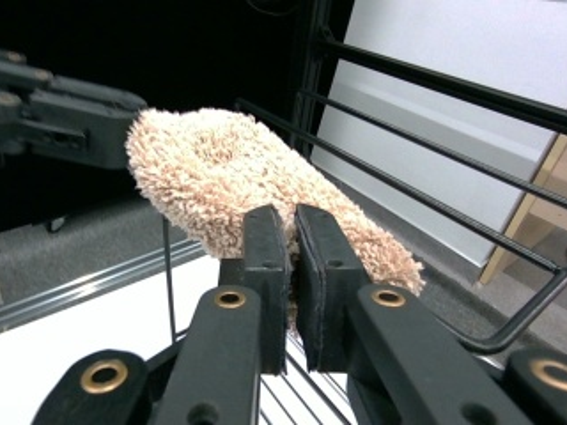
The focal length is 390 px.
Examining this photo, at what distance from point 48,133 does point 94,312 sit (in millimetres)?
326

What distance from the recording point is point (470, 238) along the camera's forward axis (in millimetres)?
1376

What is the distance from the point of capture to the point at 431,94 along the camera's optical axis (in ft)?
4.341

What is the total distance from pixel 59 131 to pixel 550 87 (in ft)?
4.090

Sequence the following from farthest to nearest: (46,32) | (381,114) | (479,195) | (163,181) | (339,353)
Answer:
(381,114) > (479,195) > (46,32) > (163,181) > (339,353)

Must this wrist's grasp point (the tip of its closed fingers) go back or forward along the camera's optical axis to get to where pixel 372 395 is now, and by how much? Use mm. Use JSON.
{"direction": "back", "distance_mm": 43}

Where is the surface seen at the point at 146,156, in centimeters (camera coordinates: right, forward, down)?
(-4.6, 12.5, -1.9)

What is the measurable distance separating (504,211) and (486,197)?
0.218 feet

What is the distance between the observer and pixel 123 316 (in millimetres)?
409

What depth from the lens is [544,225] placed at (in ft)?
4.941

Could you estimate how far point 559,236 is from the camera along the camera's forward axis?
166.9 cm

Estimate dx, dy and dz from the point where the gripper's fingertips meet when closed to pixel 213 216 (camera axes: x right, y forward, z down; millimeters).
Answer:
(-18, -9, -5)

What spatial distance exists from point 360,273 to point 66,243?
1552 mm

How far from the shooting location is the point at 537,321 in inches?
51.22

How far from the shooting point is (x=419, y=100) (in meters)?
1.360

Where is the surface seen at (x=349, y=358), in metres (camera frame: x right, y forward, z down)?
(0.013, 0.079, 0.029)

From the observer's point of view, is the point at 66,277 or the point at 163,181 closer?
the point at 163,181

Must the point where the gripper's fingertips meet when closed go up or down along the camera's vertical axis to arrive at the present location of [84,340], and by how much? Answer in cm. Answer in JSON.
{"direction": "down", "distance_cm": 12.6}

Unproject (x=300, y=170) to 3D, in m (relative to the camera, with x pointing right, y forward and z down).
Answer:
(0.005, 0.125, -0.013)

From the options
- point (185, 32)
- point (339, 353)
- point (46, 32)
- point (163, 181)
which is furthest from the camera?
point (185, 32)

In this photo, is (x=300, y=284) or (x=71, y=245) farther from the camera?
(x=71, y=245)

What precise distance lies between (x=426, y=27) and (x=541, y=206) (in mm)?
647

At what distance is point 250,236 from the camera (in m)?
0.089

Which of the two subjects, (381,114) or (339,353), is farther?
(381,114)

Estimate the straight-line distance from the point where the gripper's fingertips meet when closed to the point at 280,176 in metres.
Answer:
0.020

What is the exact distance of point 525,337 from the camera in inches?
48.96

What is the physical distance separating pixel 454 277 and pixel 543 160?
487 millimetres
